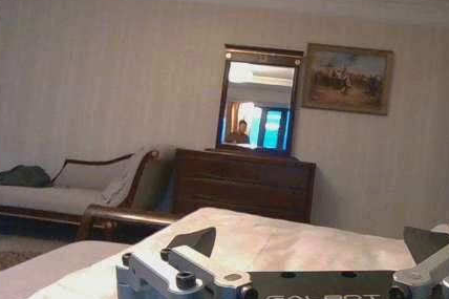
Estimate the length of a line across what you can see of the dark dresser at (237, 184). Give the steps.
Actual size ≈ 111.2 cm
Opposite edges: (174, 180), (312, 189)
Apparent size = sqrt((312 - 174)^2 + (189 - 180)^2) = 138 px
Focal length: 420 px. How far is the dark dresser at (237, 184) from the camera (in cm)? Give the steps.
Depth = focal length * actual size / apparent size = 420 * 111.2 / 138 = 338.4 cm
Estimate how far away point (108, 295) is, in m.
0.78
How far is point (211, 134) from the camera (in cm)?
385.8
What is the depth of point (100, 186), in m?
3.79
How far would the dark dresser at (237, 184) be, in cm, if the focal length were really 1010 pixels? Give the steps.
Depth = focal length * actual size / apparent size = 1010 * 111.2 / 138 = 813.9 cm
